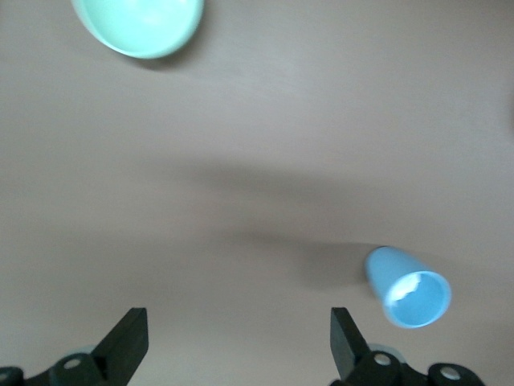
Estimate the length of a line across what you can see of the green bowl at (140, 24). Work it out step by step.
Physical span ≈ 11.9 cm
Edge pixels: (87, 29), (196, 29)
Span in pixels = 196 - 87 = 109 px
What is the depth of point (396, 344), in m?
0.522
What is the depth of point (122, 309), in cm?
49.4
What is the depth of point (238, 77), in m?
0.408
